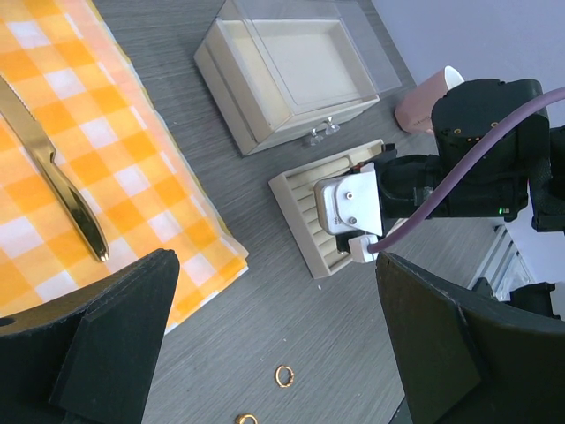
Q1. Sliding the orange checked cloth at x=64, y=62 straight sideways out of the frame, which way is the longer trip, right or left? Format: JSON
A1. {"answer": "right"}

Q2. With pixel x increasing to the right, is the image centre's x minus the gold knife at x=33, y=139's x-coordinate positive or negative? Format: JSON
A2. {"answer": "positive"}

